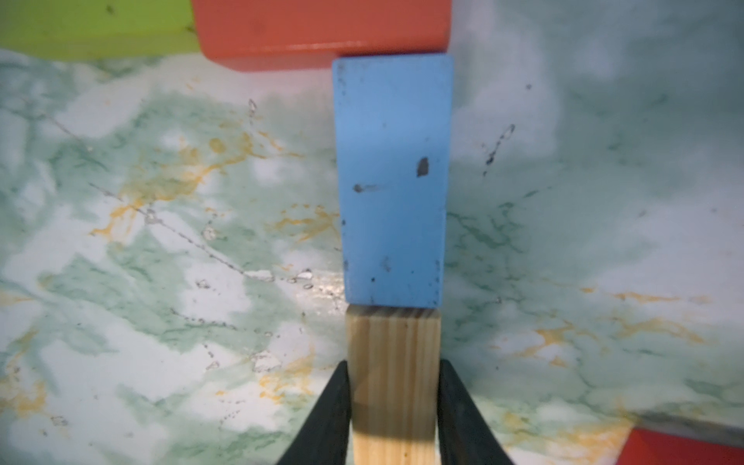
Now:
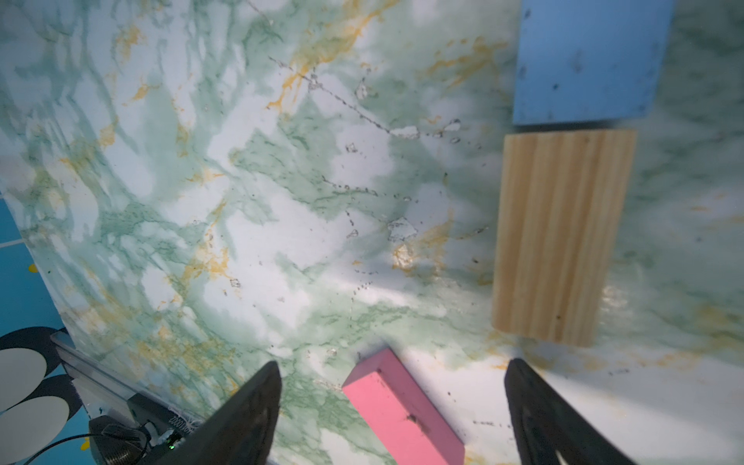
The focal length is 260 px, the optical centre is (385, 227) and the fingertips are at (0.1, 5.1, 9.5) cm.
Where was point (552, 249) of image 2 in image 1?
[392, 402]
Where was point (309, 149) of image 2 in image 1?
[151, 281]
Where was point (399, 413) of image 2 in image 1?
out of view
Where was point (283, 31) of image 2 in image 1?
[106, 161]
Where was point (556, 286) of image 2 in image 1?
[400, 430]
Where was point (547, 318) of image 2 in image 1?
[397, 456]
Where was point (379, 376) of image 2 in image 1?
out of view
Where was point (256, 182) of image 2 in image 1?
[82, 310]
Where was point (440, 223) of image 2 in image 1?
[303, 356]
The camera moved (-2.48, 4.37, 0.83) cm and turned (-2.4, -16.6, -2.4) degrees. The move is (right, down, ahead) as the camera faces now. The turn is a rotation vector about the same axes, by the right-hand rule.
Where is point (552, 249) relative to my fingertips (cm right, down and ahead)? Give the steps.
Match in image 1: (392, 402)
Lens distortion: small
Corrected for the turn = (392, 402) rotated by (2.4, 16.6, 2.4) degrees = (461, 396)
Shift in y = 396 - 249 = 147 px
Pixels from centre = 396 - 227 = 169 px
Depth = (focal length * move down - pixels from centre * move ahead) / shift = (260 * 4.37 - 169 * 0.83) / 147 = (1136.2 - 140.27) / 147 = 995.93 / 147 = 6.8 cm
Right of the camera = (x - centre x) * depth / focal length = (552 - 385) * 6.8 / 260 = 4.4 cm
Down from the camera = (y - centre y) * depth / focal length = (249 - 227) * 6.8 / 260 = 0.6 cm
From the fingertips = (right, down, depth) - fingertips = (4.4, 0.6, 6.8) - (0.1, 5.1, 9.5) = (4.3, -4.5, -2.7) cm
Between the fingers? no
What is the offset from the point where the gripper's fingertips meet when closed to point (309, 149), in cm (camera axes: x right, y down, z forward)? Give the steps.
Match in image 1: (151, 281)
Lens distortion: small
Corrected for the turn = (151, 281) rotated by (2.4, 16.6, 2.4) degrees = (261, 255)
Shift in y = 255 - 149 = 106 px
Pixels from centre = 255 - 227 = 28 px
Depth = (focal length * move down - pixels from centre * move ahead) / shift = (260 * 4.37 - 28 * 0.83) / 106 = (1136.2 - 23.24) / 106 = 1112.96 / 106 = 10.5 cm
Right of the camera ≈ -3.1 cm
Down from the camera ≈ -3.0 cm
From the fingertips = (right, down, depth) - fingertips = (-3.1, -3.0, 10.5) - (0.1, 5.1, 9.5) = (-3.2, -8.1, 1.0) cm
Between the fingers? no
